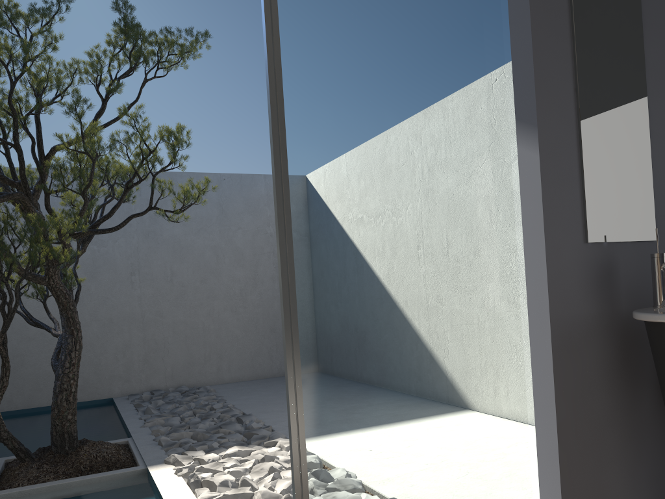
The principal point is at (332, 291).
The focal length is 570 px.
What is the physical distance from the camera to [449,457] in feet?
6.14

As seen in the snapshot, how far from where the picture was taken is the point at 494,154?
1985 millimetres

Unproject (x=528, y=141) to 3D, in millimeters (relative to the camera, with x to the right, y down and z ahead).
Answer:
(668, -509, 1959)

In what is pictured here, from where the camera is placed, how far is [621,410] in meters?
2.05

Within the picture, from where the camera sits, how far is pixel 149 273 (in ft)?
23.4

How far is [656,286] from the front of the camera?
196 centimetres

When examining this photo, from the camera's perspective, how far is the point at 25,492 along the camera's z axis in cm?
359

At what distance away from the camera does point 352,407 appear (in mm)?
1730

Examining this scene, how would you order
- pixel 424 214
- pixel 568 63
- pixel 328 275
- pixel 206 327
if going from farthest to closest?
pixel 206 327 → pixel 568 63 → pixel 424 214 → pixel 328 275

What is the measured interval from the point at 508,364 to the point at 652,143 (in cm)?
102

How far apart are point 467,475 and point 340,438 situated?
49 cm

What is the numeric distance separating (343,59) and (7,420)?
19.7 feet

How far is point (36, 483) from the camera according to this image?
147 inches

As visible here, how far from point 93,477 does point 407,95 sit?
3.22 meters

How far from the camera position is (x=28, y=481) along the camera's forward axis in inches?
147

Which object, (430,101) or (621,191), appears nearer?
(430,101)

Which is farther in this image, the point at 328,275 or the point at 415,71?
the point at 415,71

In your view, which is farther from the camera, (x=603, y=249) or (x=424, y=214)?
(x=603, y=249)

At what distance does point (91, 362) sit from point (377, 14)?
20.0ft

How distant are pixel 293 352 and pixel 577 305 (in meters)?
1.01

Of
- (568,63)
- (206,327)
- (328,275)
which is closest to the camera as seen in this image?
(328,275)

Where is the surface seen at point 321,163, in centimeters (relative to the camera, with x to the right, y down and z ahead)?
(-3, -38, 171)

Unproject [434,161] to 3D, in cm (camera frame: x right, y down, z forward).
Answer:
(33, -42, 188)
